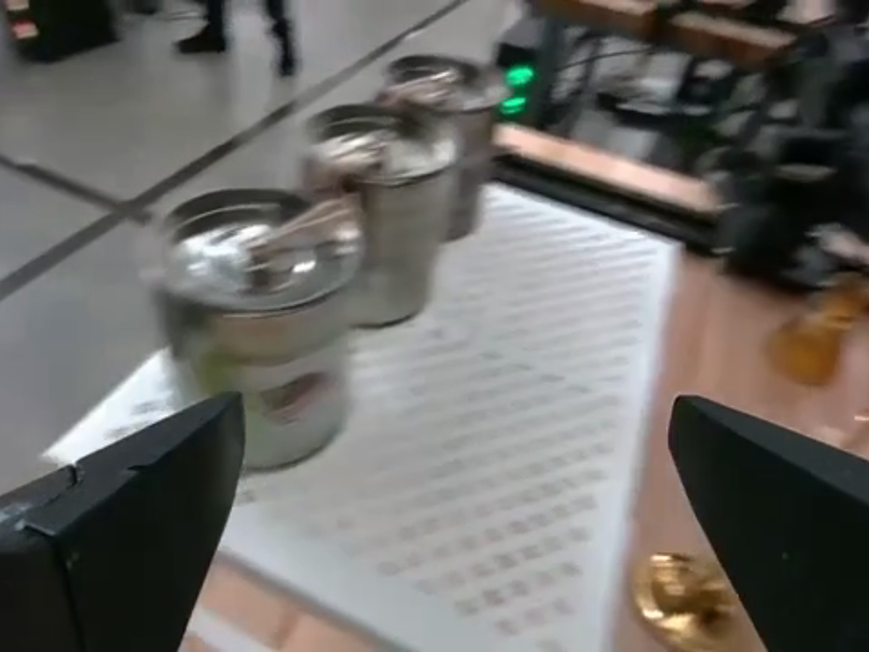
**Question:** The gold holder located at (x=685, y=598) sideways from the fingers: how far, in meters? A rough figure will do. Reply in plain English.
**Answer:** Centering the tool tip on the gold holder located at (x=685, y=598) calls for a sideways translation of 0.18m to the right.

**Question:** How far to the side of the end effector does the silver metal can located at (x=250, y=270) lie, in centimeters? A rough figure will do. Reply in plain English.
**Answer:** The lateral offset of the silver metal can located at (x=250, y=270) from the gripper fingertips is 7cm to the left.

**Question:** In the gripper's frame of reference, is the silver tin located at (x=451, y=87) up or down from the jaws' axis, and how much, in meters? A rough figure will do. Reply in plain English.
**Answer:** For the arm to point straight at the silver tin located at (x=451, y=87), its up/down shift in the end effector's frame is 0.07m up.

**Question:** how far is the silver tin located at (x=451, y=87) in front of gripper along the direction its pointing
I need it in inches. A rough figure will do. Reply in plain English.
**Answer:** The axial distance from the jaws to the silver tin located at (x=451, y=87) is 11in.

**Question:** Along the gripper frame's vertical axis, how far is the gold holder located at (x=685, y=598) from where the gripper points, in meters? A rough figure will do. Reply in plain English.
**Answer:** The up/down move of the end effector in its own frame that lines it up with the gold holder located at (x=685, y=598) is 0.25m down.

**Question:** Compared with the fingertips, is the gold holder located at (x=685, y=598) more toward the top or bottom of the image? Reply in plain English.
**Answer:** The gold holder located at (x=685, y=598) is closer to the bottom edge than the fingertips.

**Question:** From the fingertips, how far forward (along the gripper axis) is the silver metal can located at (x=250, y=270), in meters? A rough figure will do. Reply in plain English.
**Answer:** Depth-wise, along the approach, the silver metal can located at (x=250, y=270) lies in front of the fingers by 0.11m.

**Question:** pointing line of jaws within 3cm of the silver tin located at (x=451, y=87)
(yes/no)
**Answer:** No.

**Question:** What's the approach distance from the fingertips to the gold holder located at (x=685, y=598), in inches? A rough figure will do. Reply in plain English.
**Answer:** The fingertips would draw even with the gold holder located at (x=685, y=598) after a forward move of 9in.

